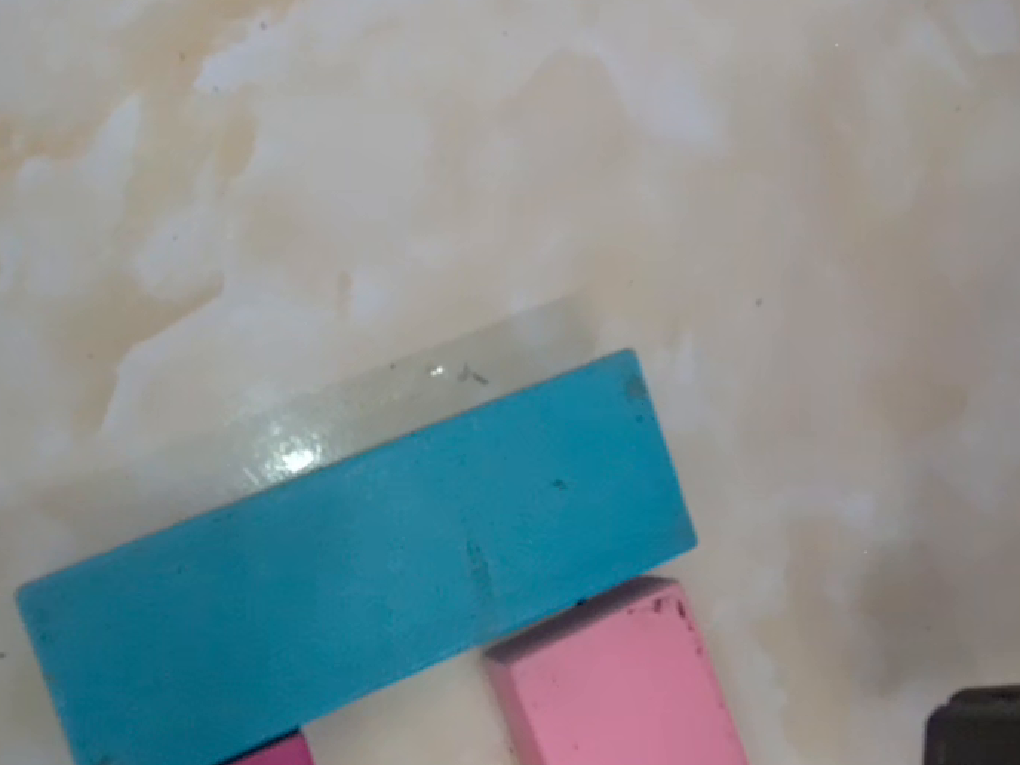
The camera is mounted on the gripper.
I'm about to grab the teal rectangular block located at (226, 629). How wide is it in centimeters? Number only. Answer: 2.9
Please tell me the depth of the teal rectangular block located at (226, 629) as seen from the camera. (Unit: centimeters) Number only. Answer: 13.0
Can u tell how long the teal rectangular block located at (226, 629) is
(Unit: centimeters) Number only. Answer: 8.9
